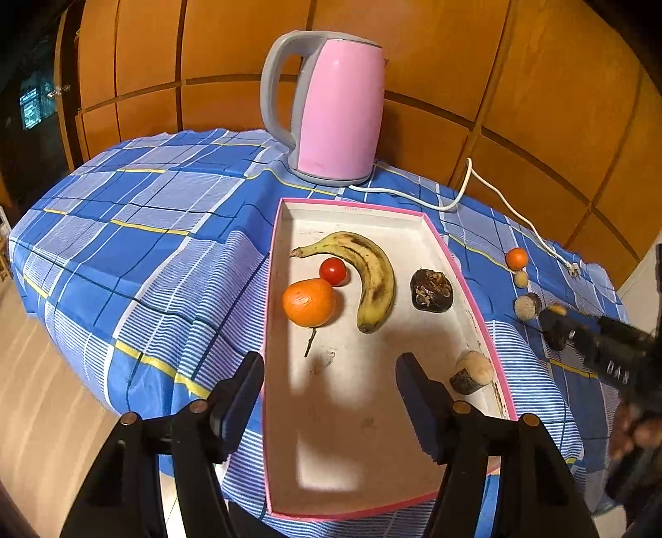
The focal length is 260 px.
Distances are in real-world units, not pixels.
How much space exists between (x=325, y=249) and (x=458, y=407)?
21.1 centimetres

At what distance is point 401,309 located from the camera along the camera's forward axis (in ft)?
0.77

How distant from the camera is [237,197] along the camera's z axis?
1.076 feet

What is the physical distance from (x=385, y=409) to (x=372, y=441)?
0.089 feet

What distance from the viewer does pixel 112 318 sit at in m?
0.17

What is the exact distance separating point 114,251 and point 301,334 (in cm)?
26.0

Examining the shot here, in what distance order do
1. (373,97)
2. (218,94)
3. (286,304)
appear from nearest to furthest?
(286,304) < (373,97) < (218,94)

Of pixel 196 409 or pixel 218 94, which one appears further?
pixel 218 94

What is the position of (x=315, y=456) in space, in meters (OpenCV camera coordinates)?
(-0.009, 0.111, 0.142)

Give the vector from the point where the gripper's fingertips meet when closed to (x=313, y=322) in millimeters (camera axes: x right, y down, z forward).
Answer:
(-11, -10, 59)

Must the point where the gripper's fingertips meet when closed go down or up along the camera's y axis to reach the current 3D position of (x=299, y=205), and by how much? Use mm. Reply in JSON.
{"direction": "up", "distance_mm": 133}

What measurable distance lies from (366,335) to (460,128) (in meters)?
0.48

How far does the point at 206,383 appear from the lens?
0.14 m

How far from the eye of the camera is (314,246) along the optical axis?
261mm

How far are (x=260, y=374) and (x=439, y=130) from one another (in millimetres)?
544

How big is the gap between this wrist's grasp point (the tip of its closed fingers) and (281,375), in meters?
0.06

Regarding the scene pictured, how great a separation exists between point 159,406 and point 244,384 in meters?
0.12

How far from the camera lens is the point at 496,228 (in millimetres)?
408

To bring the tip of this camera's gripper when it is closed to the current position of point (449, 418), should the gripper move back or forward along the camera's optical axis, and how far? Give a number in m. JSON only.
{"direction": "back", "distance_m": 0.062}

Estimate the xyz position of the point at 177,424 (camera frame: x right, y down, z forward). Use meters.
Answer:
(-0.048, 0.043, 0.061)

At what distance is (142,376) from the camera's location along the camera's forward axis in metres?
0.15

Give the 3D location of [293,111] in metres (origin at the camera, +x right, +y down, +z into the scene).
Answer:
(-0.051, -0.255, 0.301)

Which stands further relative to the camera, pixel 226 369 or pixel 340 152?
pixel 340 152

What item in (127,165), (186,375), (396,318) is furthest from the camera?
(127,165)

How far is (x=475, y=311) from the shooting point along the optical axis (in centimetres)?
21.3

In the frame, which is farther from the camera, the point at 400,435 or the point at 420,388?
the point at 400,435

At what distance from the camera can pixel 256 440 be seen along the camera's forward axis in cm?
14.3
